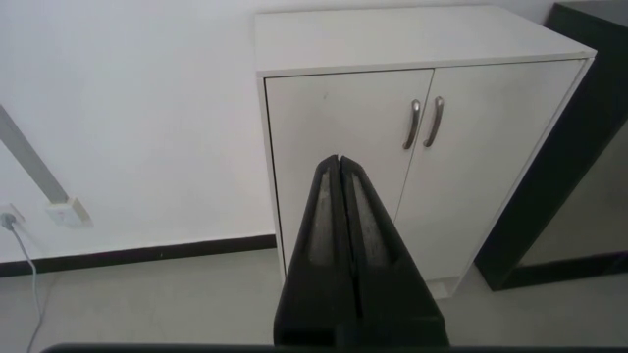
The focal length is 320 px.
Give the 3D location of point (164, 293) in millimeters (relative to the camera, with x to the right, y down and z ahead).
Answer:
(-439, 337, 949)

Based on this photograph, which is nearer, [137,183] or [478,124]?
[478,124]

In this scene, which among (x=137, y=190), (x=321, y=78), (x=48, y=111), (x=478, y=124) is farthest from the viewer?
(x=137, y=190)

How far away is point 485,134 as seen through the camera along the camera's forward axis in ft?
1.758

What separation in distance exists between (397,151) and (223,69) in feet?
1.301

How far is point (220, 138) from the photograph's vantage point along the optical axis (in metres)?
0.771

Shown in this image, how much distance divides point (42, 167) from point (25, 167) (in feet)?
0.101

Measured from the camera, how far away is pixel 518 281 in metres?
0.947

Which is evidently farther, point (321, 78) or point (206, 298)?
point (206, 298)

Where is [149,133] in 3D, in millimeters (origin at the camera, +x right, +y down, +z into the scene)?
(-375, -107, 739)

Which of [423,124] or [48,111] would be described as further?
[48,111]

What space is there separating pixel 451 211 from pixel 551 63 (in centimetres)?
31.3

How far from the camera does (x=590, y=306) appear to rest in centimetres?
95.7

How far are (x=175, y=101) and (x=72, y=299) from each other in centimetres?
70.2

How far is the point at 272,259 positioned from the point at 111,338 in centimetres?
46.7

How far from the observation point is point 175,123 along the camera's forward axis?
729 millimetres

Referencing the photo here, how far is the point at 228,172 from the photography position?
2.754 feet

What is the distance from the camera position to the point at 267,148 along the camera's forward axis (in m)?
0.467

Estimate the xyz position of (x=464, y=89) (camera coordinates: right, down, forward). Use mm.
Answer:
(225, -134, 473)

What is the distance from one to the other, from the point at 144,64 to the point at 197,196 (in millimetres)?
369

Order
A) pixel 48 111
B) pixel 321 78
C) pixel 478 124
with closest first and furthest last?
pixel 321 78, pixel 478 124, pixel 48 111

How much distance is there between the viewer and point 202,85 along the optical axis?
68.1cm

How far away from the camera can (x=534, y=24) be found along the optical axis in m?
0.561
